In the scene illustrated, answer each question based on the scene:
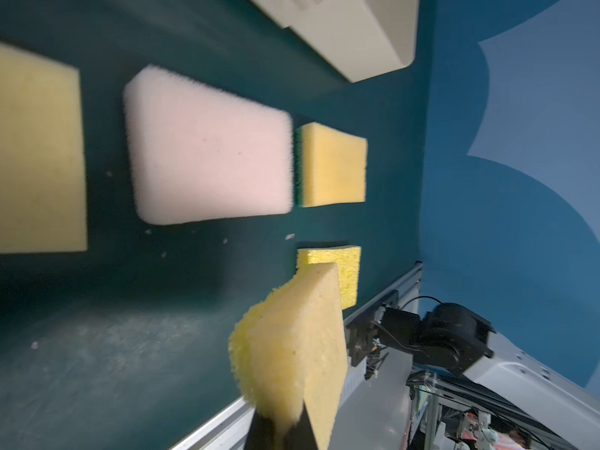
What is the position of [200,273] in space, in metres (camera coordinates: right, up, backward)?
(-0.071, -0.033, -0.171)

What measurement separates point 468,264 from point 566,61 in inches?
14.83

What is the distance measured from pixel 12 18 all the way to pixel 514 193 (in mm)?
716

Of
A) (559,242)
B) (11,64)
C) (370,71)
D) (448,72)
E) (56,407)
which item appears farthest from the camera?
(448,72)

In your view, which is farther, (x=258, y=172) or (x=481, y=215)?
(x=481, y=215)

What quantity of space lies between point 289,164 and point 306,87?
0.097 meters

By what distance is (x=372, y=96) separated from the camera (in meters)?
0.373

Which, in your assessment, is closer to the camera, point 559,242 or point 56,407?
point 56,407

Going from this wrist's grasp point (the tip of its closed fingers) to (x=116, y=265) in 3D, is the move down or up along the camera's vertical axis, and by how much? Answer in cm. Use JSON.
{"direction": "up", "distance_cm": 3.5}

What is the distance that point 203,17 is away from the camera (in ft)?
0.543

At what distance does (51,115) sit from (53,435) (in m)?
0.144

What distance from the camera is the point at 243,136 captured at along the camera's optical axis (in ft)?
0.544

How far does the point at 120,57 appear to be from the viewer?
0.423ft

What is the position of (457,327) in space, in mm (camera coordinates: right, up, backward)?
(212, -132, -357)

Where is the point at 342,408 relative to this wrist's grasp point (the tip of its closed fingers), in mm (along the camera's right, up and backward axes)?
(71, -201, -278)

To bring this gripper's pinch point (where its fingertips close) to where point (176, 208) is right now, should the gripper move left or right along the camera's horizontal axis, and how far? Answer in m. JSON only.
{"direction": "left", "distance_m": 0.060}

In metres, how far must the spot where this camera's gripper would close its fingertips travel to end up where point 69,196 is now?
0.112

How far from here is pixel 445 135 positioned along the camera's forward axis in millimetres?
602

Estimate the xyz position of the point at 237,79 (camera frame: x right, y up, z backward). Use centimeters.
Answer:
(-4.7, 10.0, -18.9)

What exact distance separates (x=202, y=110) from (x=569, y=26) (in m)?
0.670

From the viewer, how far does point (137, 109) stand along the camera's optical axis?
0.119 m

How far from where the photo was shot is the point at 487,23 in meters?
0.547

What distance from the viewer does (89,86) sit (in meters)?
0.119

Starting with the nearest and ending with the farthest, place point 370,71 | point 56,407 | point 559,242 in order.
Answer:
point 56,407 < point 370,71 < point 559,242

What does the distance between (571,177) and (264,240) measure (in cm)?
60.7

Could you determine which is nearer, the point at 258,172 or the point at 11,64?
the point at 11,64

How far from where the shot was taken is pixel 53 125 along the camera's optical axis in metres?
0.094
